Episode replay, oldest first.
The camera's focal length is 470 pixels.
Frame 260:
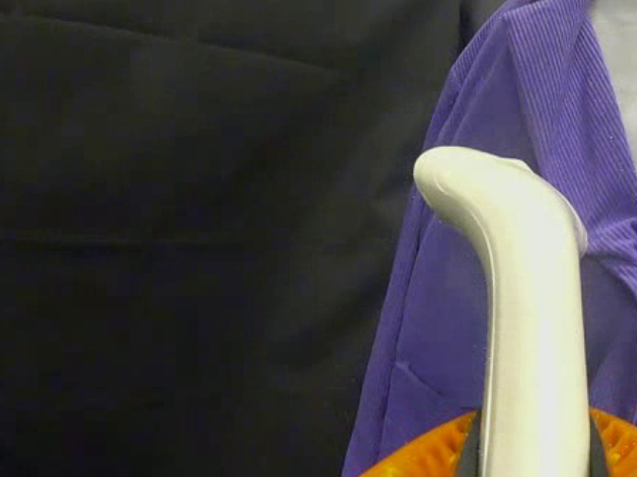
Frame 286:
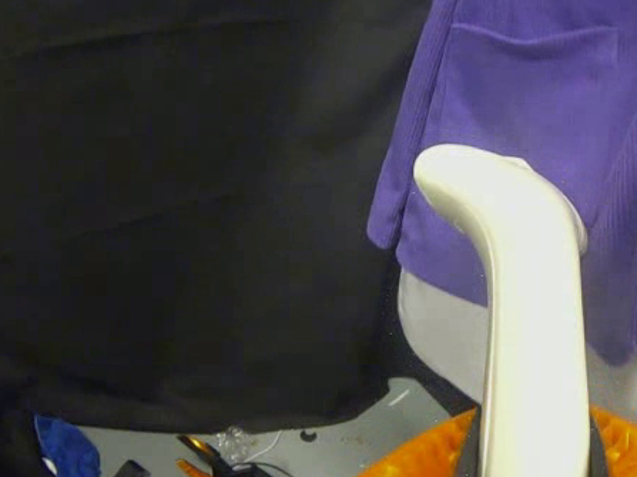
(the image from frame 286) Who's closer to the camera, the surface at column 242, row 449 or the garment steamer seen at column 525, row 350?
The garment steamer seen at column 525, row 350

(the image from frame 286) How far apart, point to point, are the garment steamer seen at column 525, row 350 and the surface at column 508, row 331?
Approx. 0.9 centimeters

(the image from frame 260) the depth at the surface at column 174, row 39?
Approx. 67.3 centimeters

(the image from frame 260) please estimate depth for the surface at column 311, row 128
Approx. 83.9 centimeters

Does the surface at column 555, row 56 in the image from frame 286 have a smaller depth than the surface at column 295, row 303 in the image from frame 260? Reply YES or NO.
YES

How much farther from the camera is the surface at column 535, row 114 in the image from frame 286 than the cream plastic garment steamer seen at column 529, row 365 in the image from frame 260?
13.5 centimeters

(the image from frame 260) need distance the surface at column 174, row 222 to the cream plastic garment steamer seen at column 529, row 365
Approx. 70.9 centimeters

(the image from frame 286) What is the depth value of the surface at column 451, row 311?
Approx. 34.0 centimeters

